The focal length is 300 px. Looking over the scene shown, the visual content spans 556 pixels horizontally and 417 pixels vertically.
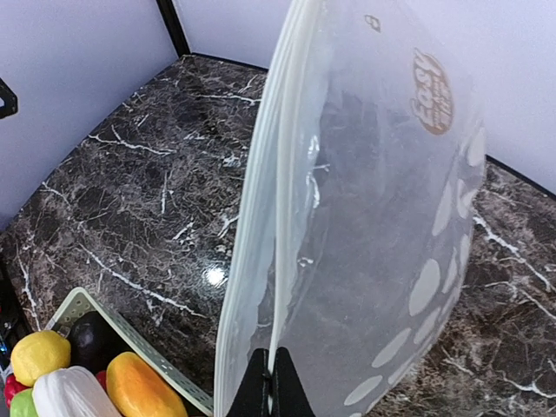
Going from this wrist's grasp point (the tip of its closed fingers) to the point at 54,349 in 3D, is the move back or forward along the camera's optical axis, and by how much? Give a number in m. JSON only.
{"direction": "forward", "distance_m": 0.156}

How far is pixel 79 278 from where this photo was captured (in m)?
0.418

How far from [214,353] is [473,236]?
39.1cm

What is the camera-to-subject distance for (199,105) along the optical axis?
0.592 m

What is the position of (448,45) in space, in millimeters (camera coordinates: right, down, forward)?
(278, -254, 357)

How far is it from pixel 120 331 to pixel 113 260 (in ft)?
0.580

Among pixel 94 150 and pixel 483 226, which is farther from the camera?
pixel 94 150

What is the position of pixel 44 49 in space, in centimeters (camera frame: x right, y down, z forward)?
(-50.0, -35.4, 46.3)

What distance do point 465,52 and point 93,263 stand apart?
2.243ft

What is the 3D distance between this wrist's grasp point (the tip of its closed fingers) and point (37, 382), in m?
0.253

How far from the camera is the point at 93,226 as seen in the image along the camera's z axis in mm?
469

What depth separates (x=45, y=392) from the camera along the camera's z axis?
17.3cm

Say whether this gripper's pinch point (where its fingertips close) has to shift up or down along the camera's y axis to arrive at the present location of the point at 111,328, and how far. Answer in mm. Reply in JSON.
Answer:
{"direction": "down", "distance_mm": 93}

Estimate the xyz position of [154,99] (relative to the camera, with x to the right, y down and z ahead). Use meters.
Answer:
(-0.274, -0.260, 0.639)

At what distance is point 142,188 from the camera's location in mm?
495

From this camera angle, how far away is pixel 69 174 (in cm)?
55.7

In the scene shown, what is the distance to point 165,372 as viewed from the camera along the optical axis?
0.258 meters

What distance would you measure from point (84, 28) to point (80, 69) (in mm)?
103

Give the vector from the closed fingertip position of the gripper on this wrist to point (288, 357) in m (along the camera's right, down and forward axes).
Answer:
(0.005, -0.007, -0.010)

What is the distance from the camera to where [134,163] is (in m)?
0.531

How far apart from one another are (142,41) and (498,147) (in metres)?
0.861

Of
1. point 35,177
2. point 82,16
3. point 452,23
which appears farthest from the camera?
point 35,177

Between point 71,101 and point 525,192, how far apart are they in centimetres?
96.6

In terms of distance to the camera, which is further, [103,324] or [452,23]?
[452,23]

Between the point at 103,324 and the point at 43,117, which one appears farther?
the point at 43,117

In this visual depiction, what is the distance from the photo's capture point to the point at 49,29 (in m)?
0.449

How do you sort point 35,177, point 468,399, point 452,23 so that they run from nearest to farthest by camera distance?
point 468,399
point 452,23
point 35,177
